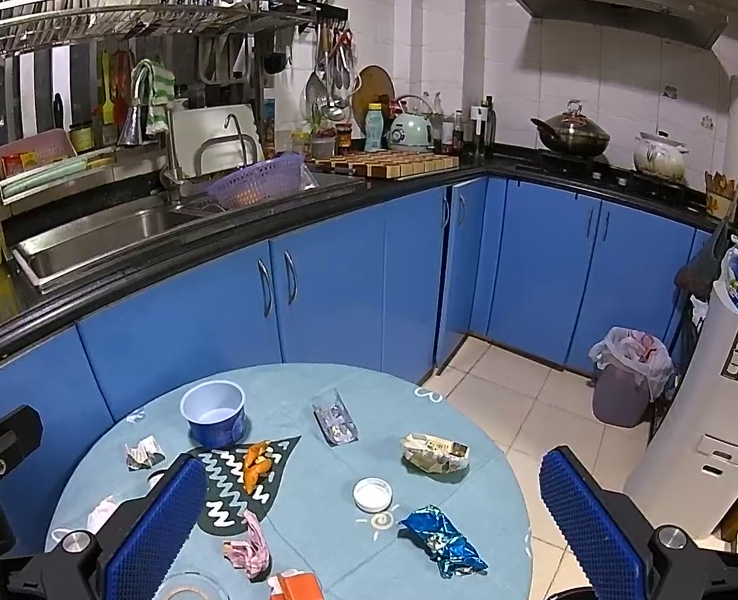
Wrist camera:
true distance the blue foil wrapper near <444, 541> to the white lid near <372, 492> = 10.2cm
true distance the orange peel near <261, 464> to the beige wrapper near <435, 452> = 19.4cm
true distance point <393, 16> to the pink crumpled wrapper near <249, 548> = 202.0cm
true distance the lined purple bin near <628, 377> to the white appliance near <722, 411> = 51.4cm
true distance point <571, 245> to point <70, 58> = 172.0cm
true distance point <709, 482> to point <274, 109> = 173.2cm
